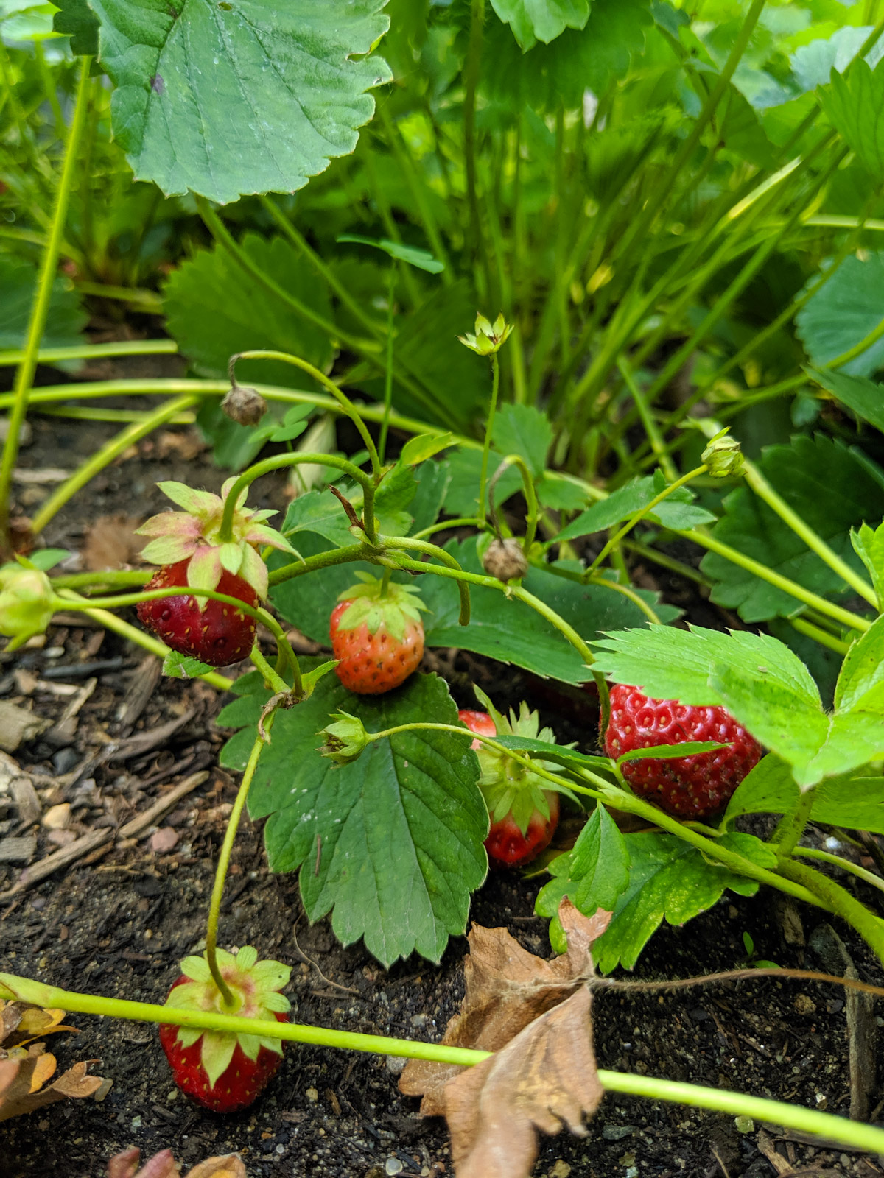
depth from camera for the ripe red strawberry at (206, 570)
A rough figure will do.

16 centimeters

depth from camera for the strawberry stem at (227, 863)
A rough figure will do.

18 centimeters

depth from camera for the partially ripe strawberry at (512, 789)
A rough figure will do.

20 centimeters

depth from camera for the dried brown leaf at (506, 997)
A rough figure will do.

17 centimeters

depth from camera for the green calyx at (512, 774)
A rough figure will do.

20 centimeters

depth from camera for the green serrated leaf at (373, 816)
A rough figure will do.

20 centimeters

